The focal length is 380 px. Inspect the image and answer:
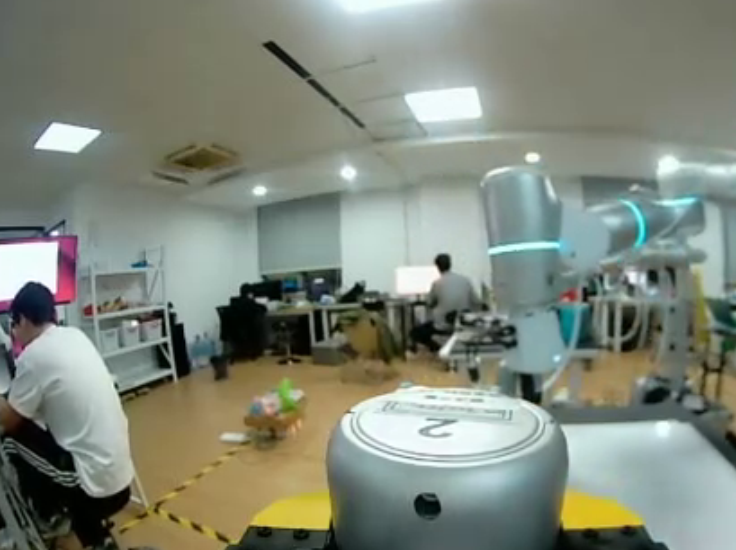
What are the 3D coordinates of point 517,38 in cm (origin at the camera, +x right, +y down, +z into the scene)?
(86.1, -161.5, 203.8)

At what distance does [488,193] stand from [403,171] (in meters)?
4.646

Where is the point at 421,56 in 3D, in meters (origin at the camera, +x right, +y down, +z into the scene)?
(0.292, -1.575, 2.395)

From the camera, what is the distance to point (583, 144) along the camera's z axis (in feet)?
11.733

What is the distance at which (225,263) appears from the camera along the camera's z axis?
18.717ft

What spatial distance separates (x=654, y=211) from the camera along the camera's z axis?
58.7cm

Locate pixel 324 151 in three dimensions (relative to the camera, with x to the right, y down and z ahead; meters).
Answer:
(-0.549, -1.442, 4.314)

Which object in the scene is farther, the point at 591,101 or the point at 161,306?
the point at 161,306

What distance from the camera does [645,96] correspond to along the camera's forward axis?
2353 mm

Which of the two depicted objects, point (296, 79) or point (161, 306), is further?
point (161, 306)

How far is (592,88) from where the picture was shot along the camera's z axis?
8.179ft

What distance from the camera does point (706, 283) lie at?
3190 millimetres

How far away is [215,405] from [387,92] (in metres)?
3.199

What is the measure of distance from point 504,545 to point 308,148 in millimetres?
4420

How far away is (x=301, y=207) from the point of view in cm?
582.4

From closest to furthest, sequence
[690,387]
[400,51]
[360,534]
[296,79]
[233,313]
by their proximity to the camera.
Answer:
[360,534] → [690,387] → [400,51] → [296,79] → [233,313]

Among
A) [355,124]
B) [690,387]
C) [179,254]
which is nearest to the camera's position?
[690,387]

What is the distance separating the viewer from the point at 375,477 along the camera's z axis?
0.201ft

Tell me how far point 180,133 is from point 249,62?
1356 mm

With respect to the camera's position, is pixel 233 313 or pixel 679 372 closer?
pixel 679 372

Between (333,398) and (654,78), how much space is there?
3.909 meters

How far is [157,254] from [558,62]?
4905 millimetres

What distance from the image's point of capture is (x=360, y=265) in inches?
215.96
